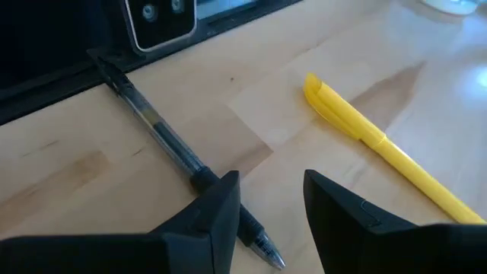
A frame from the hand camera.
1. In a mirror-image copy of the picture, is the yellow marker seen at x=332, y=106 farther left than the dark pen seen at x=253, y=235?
yes
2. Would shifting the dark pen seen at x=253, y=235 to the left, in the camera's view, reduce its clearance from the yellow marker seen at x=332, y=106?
no
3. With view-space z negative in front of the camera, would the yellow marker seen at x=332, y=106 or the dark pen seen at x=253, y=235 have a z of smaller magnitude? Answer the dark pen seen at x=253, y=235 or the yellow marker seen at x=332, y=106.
the dark pen
